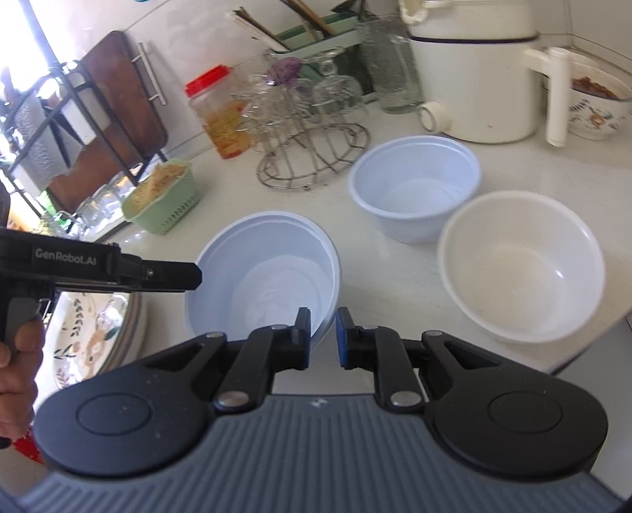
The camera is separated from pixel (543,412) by 1.6 inches.
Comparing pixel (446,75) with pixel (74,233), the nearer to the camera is pixel (446,75).
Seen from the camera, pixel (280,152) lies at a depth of 17.5 inches.
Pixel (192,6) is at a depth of 14.4 inches.
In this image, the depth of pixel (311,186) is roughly 14.0 inches.
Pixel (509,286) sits 7.2 inches from the camera.
